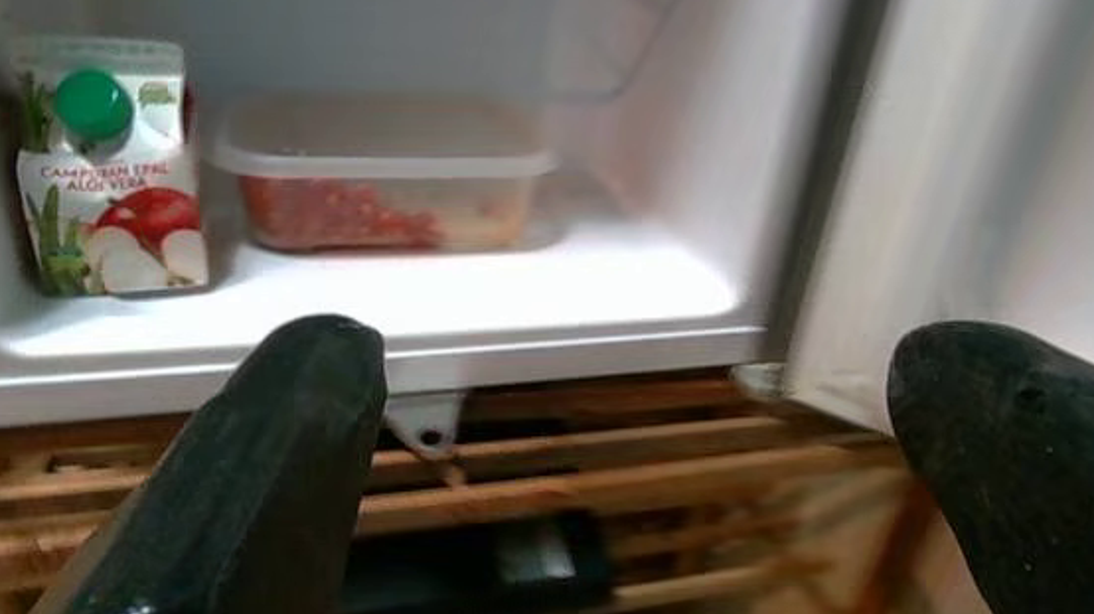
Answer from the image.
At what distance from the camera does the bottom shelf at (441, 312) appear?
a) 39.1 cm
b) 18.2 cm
a
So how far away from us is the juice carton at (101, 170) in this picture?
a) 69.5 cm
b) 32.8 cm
b
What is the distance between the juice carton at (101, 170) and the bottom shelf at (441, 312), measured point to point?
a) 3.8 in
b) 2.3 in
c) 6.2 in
c
